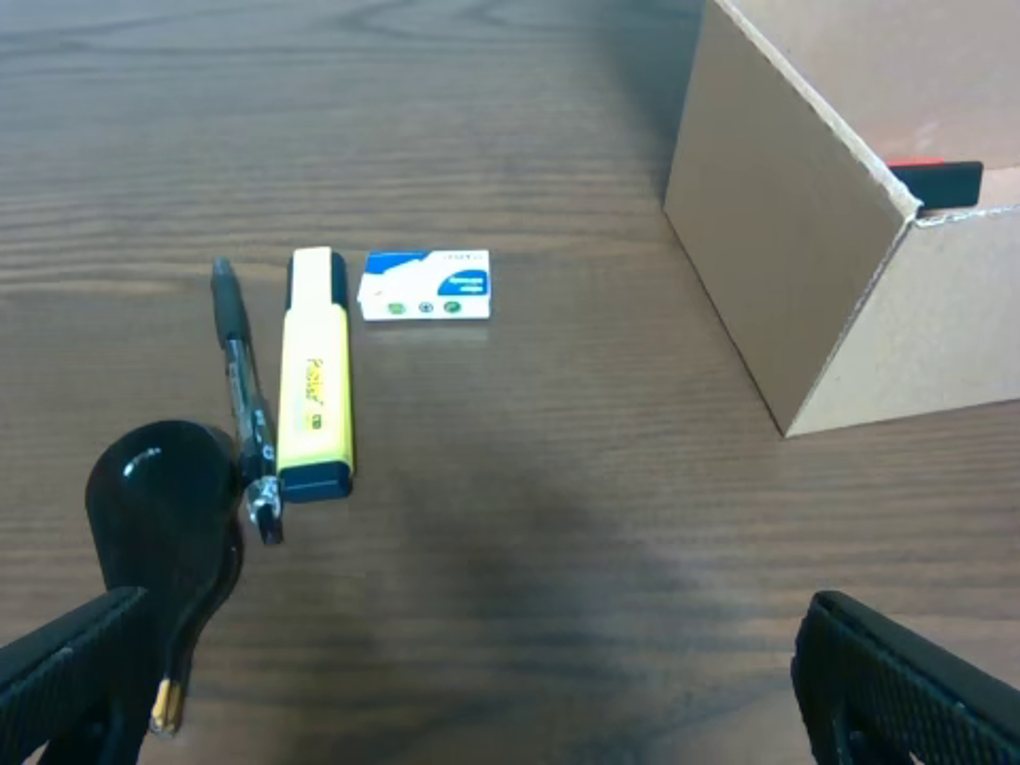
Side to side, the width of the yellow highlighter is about 2.5cm.
